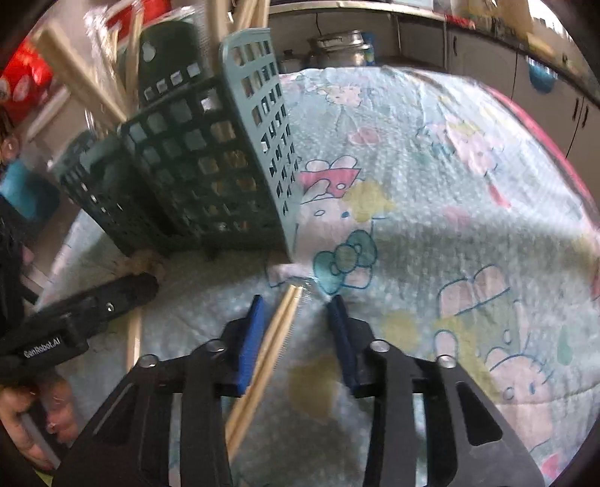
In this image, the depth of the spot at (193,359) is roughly 6.8cm.
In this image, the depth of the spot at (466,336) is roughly 8.9cm.
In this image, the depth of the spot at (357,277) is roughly 12.4cm.
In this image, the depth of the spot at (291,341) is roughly 11.1cm.
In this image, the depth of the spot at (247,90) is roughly 7.1cm.
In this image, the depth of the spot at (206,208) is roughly 11.7cm.
